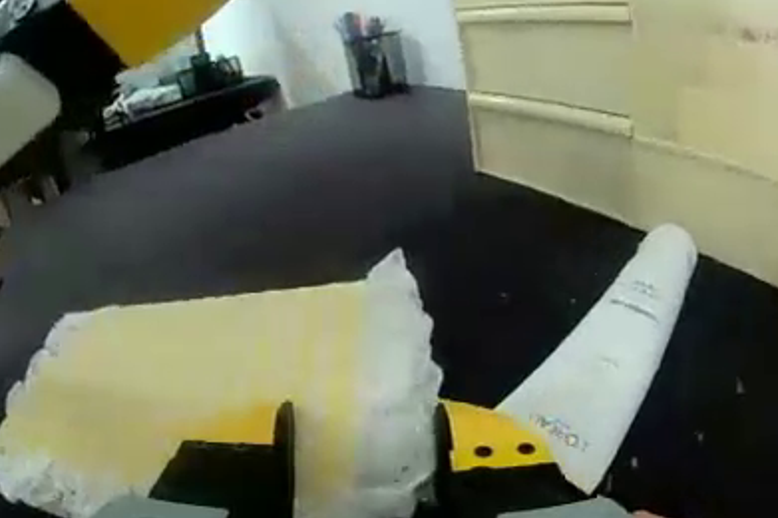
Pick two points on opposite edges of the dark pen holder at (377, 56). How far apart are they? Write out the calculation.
Physical size ≈ 8.9 cm
Edge pixels: (349, 71), (404, 61)
Size in pixels = √((404 − 349)² + (71 − 61)²) = 56 px
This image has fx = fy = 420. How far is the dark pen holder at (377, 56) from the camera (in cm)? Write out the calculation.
Distance from the camera = focal length × physical size / size in pixels = 420 × 8.9 / 56 = 66.8 cm
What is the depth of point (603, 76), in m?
0.19
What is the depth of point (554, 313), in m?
0.16
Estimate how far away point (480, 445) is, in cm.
8.1
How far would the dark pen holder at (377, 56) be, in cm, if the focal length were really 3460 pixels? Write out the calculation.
Distance from the camera = focal length × physical size / size in pixels = 3460 × 8.9 / 56 = 549.9 cm
